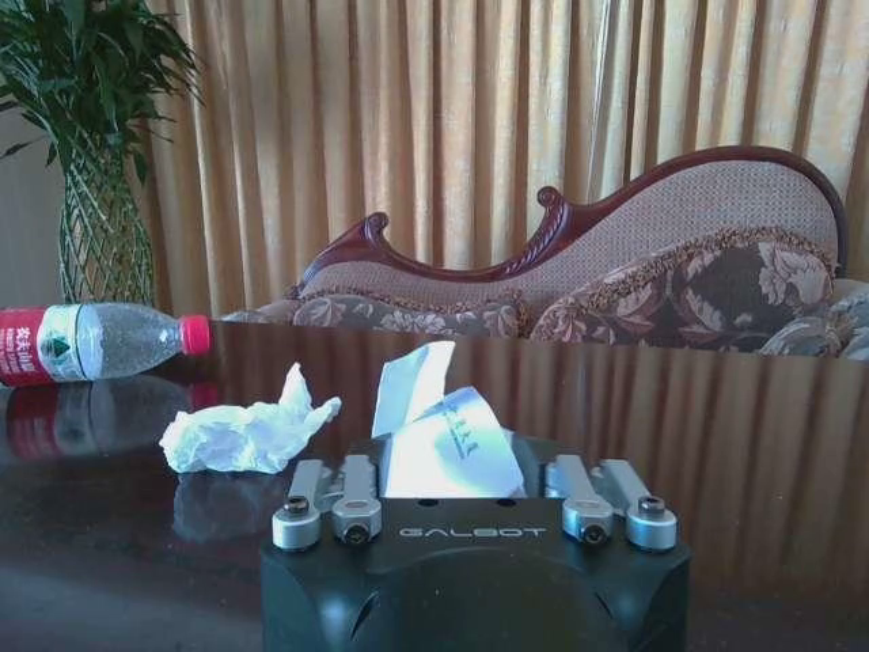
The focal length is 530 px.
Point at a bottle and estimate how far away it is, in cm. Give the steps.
Location: (83, 340)
Endpoints: (101, 303), (106, 378)
Size in the image = √((106 − 101)² + (378 − 303)²) = 75 px
Real size ≈ 5.9 cm
Distance from the camera = focal length × real size ÷ size in the image = 530 × 5.9 ÷ 75 = 41.7 cm
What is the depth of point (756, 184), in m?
1.423
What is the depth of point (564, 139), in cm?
201.5
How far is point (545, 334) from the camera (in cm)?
139.1
